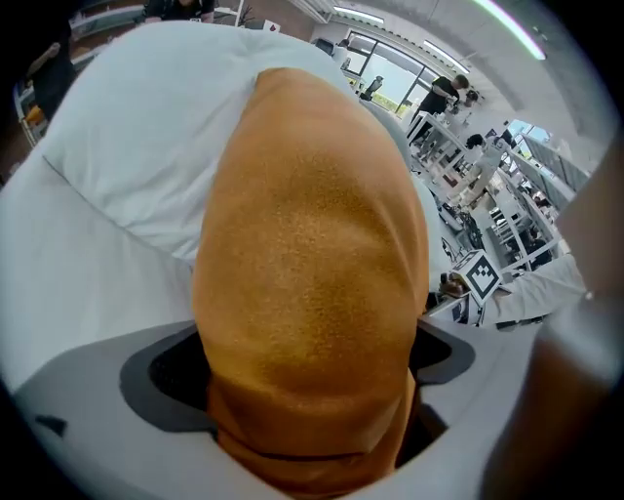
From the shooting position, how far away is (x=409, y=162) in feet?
1.10
